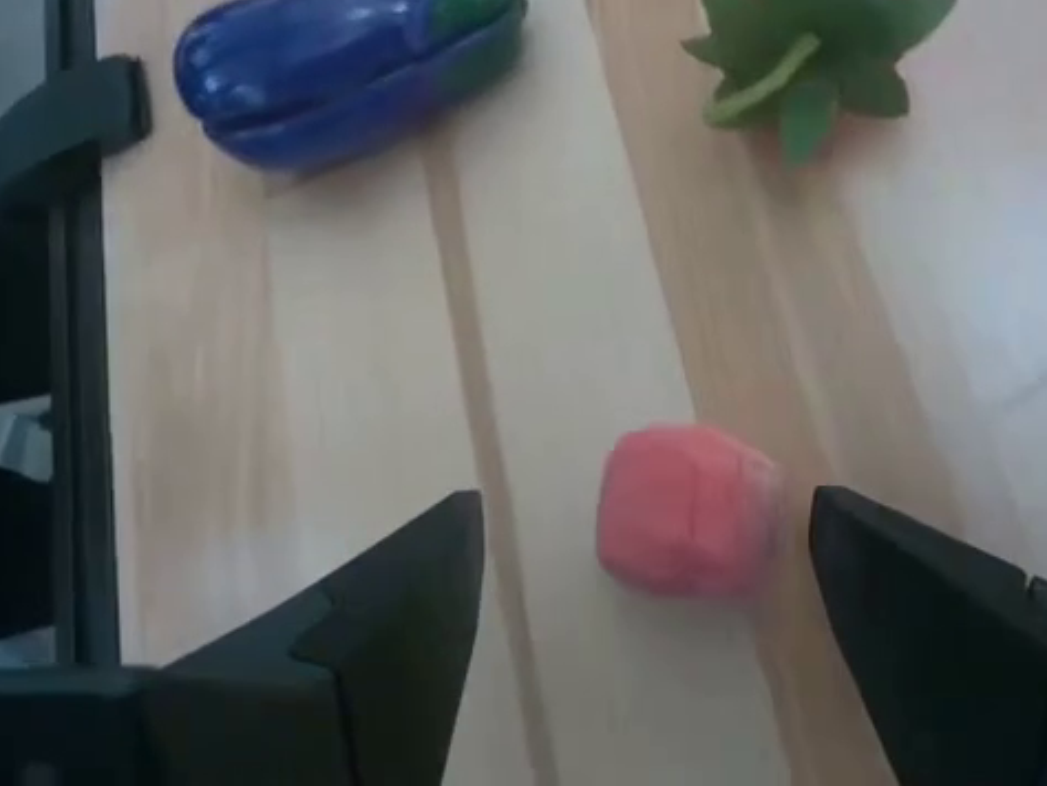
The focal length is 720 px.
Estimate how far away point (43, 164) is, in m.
0.195
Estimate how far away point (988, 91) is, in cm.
12.1
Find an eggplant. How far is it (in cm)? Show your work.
Pixel: (316, 69)
Endpoints: (175, 80), (495, 80)
Apparent span = 495 - 175 = 320 px
Real span ≈ 6.5 cm
Distance from the camera = focal length × real span / apparent span = 720 × 6.5 / 320 = 14.6 cm
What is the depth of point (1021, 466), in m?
0.109
